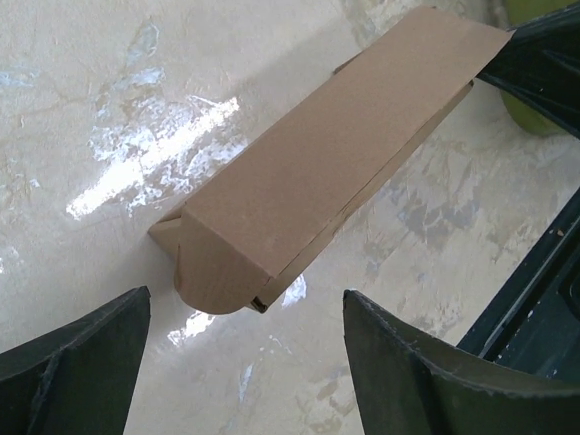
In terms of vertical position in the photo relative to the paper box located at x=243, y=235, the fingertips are further down.
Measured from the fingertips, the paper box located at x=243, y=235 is 2.4cm away.
